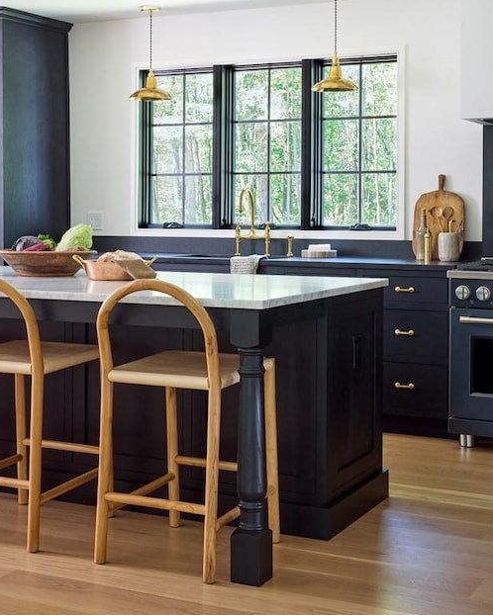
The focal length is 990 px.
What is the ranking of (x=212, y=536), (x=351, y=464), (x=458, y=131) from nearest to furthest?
(x=212, y=536) → (x=351, y=464) → (x=458, y=131)

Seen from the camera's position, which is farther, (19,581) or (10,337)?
(10,337)

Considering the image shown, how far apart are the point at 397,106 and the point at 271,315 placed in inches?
122

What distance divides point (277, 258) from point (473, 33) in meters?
1.65

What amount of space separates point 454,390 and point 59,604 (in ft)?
8.61

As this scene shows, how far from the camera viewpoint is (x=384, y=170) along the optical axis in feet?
19.7

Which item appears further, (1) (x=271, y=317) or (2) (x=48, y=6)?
(2) (x=48, y=6)

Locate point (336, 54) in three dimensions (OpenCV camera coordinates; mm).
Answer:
(523, -1476, 5744)

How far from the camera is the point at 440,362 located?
521 cm

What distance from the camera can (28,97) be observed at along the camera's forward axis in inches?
254

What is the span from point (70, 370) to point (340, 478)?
1.15 meters

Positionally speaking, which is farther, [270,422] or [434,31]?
[434,31]

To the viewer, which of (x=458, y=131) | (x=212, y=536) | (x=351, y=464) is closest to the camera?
(x=212, y=536)

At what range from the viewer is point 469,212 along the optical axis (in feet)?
18.6

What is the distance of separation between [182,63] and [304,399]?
354cm

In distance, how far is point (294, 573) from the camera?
3153 mm

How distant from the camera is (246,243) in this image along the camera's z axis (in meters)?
6.32

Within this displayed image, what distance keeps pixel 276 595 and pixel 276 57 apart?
399 cm

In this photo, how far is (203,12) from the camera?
631cm

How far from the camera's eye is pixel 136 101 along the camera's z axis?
6615mm

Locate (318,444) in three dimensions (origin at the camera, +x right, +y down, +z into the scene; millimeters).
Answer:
(253, 483, 3501)

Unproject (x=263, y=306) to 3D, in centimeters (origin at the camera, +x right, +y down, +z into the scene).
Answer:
(5, 0, 300)

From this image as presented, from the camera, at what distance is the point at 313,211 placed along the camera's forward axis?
6.19 meters
